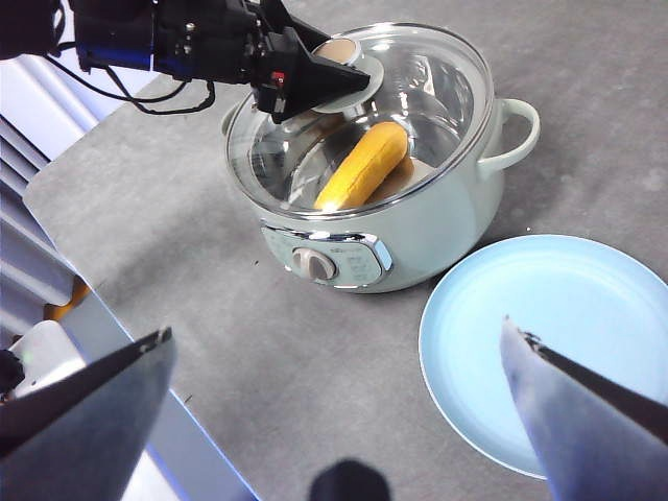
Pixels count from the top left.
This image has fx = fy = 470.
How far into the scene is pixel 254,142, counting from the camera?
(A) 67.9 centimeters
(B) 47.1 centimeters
(B) 47.1 centimeters
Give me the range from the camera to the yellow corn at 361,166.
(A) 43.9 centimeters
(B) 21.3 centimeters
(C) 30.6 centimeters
(A) 43.9 centimeters
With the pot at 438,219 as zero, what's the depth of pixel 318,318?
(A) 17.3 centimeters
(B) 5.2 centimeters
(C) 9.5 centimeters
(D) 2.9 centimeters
(C) 9.5 centimeters
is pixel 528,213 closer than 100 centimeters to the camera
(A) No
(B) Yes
(B) Yes
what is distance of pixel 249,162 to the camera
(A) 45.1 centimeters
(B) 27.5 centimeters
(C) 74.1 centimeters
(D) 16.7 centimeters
(A) 45.1 centimeters
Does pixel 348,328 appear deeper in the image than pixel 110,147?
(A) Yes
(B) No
(B) No
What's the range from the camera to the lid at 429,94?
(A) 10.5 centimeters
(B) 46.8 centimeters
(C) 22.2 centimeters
(B) 46.8 centimeters
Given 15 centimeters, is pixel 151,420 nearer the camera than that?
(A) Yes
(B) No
(A) Yes
